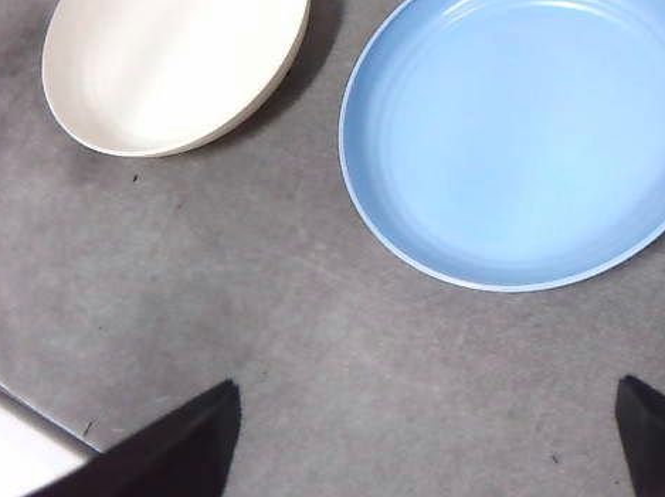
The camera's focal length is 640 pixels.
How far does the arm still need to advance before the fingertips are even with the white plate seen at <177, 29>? ~0.365 m
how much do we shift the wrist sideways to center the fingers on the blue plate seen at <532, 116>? 0.058 m right
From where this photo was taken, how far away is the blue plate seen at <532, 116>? ~0.358 m
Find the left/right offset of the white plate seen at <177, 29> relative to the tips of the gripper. 0.173 m left
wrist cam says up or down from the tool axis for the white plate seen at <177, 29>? up
